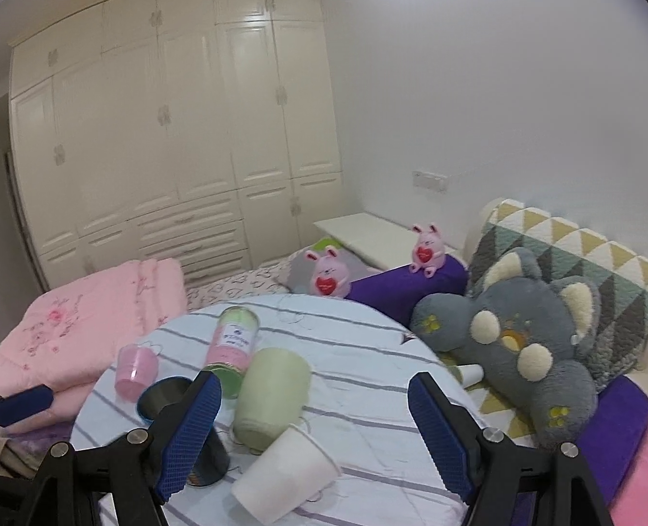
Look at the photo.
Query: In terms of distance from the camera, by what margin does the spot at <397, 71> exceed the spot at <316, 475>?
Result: approximately 1.11 m
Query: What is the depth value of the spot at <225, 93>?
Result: approximately 1.69 m
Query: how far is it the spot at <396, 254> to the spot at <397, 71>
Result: approximately 0.99 m
